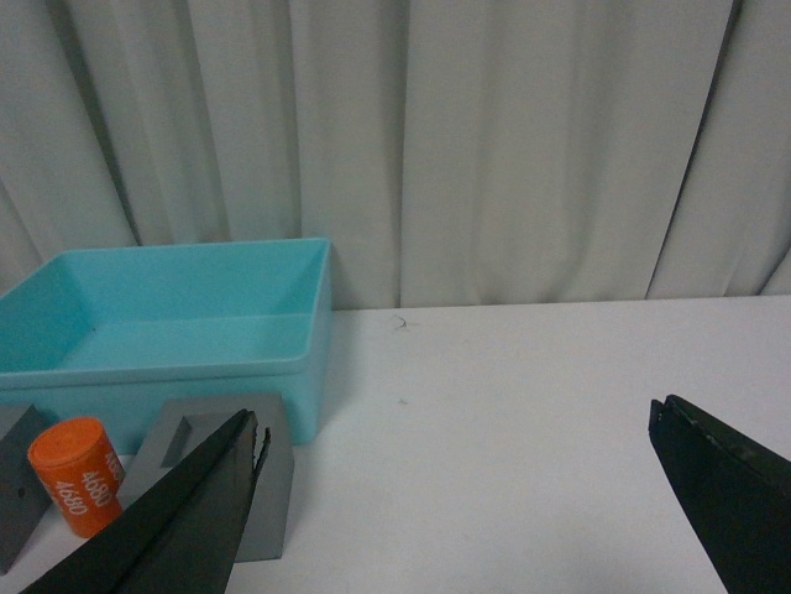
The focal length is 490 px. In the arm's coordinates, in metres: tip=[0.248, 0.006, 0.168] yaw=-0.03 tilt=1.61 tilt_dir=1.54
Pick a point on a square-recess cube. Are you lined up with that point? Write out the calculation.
Square-recess cube: at (268, 505)
Going straight down, the gripper lands: below the image
Gap right in the image: about -0.100 m
Gap up in the image: about 0.149 m
Image right, in the arm's axes = (cos(yaw), sin(yaw)) = (cos(-0.03), sin(-0.03)) = (1.000, -0.030)
Image up, in the arm's axes = (-sin(yaw), cos(yaw)) = (0.030, 1.000)
Move = gap right * image right + gap up * image up = -0.100 * (1.000, -0.030) + 0.149 * (0.030, 1.000) = (-0.096, 0.152) m
Target = tip + move = (0.248, 0.006) + (-0.096, 0.152) = (0.152, 0.158) m
Distance to move = sqrt((-0.096)^2 + 0.152^2) = 0.180 m
Lined up (within 0.02 m)? 0.180 >= 0.02, so no
